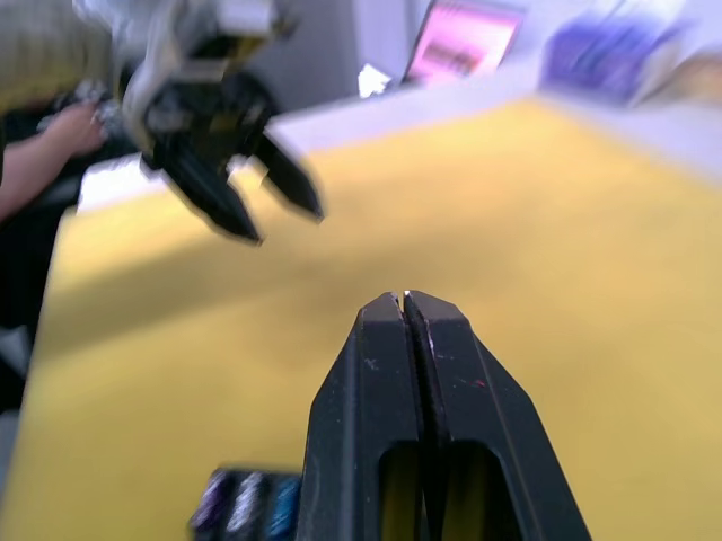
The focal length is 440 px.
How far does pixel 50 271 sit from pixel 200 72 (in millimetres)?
251

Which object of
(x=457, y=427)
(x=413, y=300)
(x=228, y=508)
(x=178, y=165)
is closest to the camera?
(x=457, y=427)

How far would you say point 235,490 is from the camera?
171 millimetres

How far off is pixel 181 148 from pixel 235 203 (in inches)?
1.76

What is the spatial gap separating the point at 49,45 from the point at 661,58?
570 millimetres

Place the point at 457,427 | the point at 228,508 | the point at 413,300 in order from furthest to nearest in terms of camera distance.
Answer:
the point at 228,508 > the point at 413,300 > the point at 457,427

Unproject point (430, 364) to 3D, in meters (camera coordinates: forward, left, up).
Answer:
(0.068, -0.011, -0.015)

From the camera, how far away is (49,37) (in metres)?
0.237

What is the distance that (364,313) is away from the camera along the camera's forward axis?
8.0 centimetres

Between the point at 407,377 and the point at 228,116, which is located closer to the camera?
the point at 407,377

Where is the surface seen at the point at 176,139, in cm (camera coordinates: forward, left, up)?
(24.0, 10.1, 7.0)

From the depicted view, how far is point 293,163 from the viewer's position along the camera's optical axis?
0.268m

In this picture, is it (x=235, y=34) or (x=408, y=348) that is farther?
(x=235, y=34)

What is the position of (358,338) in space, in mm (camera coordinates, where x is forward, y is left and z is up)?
(75, 1, -12)

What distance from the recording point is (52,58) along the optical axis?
9.45 inches

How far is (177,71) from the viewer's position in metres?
0.232

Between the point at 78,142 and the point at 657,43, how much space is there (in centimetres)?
84.7

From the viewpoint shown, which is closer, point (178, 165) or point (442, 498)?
point (442, 498)

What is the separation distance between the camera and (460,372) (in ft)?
0.216

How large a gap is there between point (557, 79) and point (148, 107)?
20.32 inches

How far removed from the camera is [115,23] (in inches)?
9.77

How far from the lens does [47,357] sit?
0.281 metres

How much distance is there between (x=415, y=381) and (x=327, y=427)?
0.050 feet
